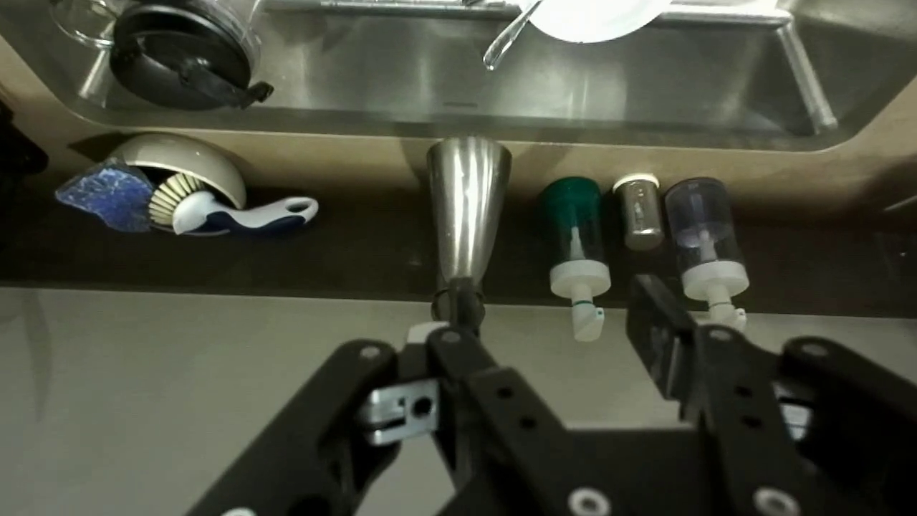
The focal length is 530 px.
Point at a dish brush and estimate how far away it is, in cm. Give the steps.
Location: (183, 183)
Opposite edges: (152, 220), (191, 176)
Size in the image = sqrt((191 - 152)^2 + (220 - 176)^2) = 59 px
Actual size ≈ 5.9 cm
Depth = focal length * actual size / size in the image = 530 * 5.9 / 59 = 53.0 cm
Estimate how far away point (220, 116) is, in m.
0.505
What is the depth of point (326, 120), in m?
0.512
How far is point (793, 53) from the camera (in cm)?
55.5
